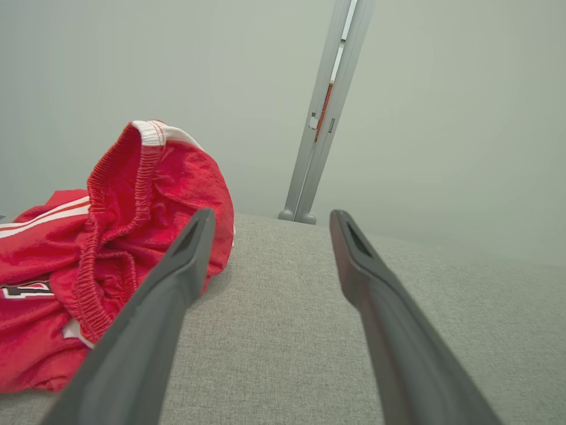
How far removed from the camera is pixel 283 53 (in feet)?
2.032

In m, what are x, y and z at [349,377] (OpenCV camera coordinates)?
(0.055, 0.138, 0.248)

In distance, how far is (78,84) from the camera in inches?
23.88

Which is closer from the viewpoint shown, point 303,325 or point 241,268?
point 303,325

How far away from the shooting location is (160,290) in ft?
0.233

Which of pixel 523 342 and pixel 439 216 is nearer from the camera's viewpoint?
pixel 523 342

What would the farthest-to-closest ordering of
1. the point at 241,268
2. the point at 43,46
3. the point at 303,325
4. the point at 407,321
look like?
the point at 43,46 > the point at 241,268 > the point at 303,325 > the point at 407,321

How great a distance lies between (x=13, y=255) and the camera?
198 millimetres

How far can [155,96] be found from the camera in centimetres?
63.5

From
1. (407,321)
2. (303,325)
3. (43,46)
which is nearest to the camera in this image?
(407,321)

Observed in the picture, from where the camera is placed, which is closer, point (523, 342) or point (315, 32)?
point (523, 342)

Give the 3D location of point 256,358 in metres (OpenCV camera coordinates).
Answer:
(-0.023, 0.122, 0.242)

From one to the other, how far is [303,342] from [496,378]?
0.189 meters

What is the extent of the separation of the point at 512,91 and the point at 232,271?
0.790 metres

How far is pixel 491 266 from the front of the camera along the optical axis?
0.506 metres

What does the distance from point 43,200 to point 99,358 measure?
0.909 metres

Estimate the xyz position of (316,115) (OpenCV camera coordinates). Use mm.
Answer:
(80, -231, 688)

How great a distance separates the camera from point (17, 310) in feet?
0.587

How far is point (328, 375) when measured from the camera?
0.244 metres

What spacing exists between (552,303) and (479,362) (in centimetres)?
23.5

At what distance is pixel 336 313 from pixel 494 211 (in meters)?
0.774

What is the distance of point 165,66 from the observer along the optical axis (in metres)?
0.608

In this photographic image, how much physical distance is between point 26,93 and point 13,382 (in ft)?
2.375
